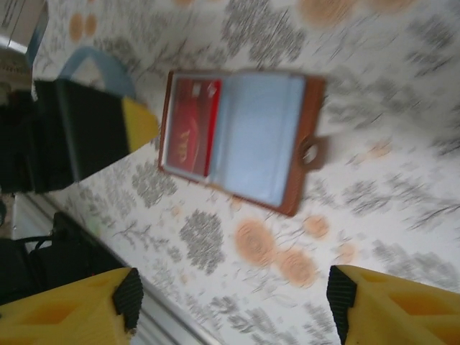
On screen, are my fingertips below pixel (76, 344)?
No

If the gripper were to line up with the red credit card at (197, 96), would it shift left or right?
Left

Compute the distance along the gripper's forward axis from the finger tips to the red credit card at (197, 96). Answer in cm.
18.7 cm

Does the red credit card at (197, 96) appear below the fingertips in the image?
No

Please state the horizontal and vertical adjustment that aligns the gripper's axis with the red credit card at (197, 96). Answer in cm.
Left by 3.1 cm and up by 2.7 cm

